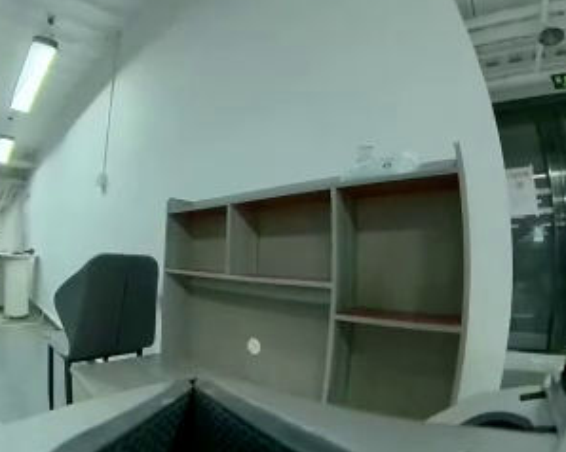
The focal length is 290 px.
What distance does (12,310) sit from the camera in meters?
2.195

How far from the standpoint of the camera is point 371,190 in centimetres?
66.9

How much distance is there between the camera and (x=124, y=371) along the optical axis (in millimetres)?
753

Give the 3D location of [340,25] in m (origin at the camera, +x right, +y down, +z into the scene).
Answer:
(0.203, -0.587, 0.797)

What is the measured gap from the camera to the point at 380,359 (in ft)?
2.181

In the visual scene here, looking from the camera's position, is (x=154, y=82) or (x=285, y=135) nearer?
(x=285, y=135)

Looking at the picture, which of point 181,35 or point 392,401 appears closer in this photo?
point 392,401

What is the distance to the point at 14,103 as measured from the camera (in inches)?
68.59

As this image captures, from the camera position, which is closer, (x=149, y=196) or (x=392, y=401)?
(x=392, y=401)

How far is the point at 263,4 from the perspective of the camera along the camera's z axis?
0.974 metres

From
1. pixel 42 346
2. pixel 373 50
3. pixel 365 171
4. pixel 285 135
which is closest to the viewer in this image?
pixel 365 171

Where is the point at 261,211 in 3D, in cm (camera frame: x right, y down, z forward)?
(-6.6, -4.4, 90.1)

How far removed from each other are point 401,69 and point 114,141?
63.89 inches

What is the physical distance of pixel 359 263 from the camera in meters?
0.727

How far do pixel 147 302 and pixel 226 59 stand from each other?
103.6 centimetres

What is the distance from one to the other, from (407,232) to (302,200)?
265 mm

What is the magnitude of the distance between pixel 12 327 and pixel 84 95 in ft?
8.129

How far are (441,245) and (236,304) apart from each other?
60.8 cm

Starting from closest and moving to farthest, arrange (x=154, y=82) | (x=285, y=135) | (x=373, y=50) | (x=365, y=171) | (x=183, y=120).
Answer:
(x=365, y=171) → (x=373, y=50) → (x=285, y=135) → (x=183, y=120) → (x=154, y=82)

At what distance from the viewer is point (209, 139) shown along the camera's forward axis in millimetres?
1078

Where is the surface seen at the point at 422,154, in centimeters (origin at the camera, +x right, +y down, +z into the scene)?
(32.5, -16.1, 67.1)

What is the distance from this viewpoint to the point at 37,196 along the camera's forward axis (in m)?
2.856

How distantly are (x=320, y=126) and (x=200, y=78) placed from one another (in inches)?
25.76
